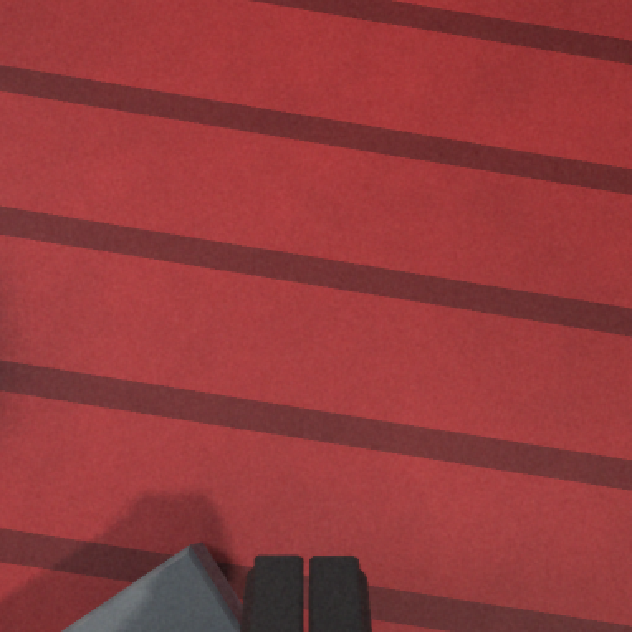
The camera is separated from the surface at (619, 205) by 221 mm.
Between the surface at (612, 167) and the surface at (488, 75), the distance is 44 mm.
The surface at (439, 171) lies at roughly 220 mm from the camera.
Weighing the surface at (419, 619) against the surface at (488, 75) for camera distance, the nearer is the surface at (419, 619).
